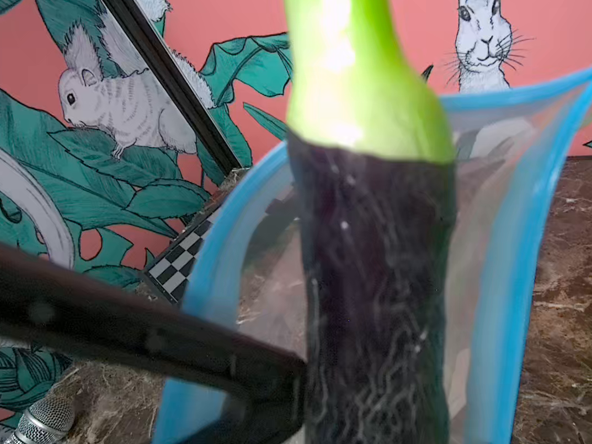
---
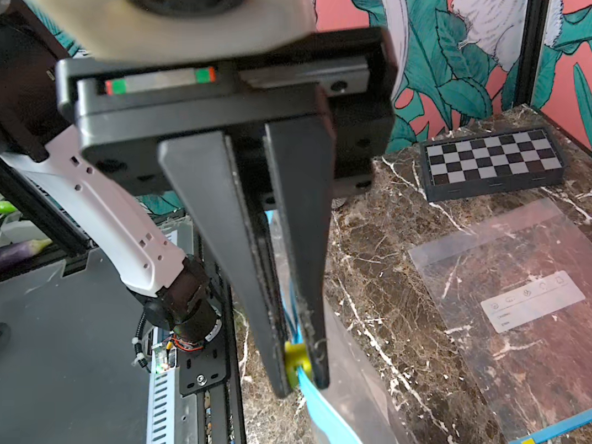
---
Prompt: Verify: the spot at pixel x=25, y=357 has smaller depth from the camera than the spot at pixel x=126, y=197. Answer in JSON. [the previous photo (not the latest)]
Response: {"answer": true}

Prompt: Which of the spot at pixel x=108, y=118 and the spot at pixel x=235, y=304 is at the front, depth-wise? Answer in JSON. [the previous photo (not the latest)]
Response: {"answer": "spot at pixel x=235, y=304"}

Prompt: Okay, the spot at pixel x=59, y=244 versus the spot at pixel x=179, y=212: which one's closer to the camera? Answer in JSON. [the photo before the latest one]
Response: {"answer": "spot at pixel x=59, y=244"}

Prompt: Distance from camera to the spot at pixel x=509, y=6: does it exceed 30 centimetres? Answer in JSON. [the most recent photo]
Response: {"answer": true}

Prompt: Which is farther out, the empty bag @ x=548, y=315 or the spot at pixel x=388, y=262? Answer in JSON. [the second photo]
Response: {"answer": "spot at pixel x=388, y=262"}

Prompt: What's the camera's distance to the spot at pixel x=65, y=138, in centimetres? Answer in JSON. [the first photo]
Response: {"answer_cm": 63.9}

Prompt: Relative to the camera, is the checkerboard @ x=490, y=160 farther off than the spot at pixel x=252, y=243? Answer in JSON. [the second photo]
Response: {"answer": true}

